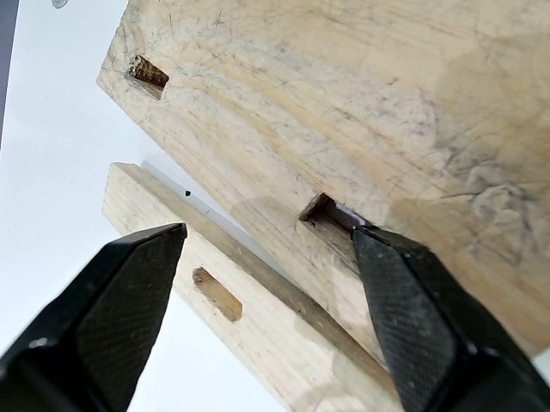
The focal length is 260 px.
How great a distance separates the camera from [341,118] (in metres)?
0.095

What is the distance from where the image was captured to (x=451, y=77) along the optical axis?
0.080 metres

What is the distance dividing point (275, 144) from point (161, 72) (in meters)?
0.093

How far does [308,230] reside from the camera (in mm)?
102

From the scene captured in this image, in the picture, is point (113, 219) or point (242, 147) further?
point (113, 219)

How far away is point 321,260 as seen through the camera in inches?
3.93

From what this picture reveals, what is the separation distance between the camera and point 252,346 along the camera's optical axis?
0.119m

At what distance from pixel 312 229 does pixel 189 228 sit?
6.7 cm

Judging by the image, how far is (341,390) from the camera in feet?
0.324

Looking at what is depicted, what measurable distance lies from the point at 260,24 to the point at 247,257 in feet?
0.333

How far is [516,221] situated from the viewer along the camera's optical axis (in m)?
0.073

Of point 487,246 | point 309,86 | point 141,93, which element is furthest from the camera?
point 141,93

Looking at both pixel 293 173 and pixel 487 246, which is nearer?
pixel 487 246

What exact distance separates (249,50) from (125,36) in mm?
87

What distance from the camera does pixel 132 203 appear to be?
0.501 ft

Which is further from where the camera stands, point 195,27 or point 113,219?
point 113,219

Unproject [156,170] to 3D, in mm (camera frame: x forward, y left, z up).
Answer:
(171, 77, 32)

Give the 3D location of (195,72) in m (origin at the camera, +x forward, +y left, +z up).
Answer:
(0.124, 0.037, 0.070)

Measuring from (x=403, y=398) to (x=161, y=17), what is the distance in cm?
18.6

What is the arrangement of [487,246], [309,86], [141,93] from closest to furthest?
[487,246] < [309,86] < [141,93]

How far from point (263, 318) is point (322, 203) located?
2.25 inches

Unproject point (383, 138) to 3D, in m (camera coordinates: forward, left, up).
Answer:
(0.089, -0.037, 0.028)

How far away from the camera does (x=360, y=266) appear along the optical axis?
8.8cm
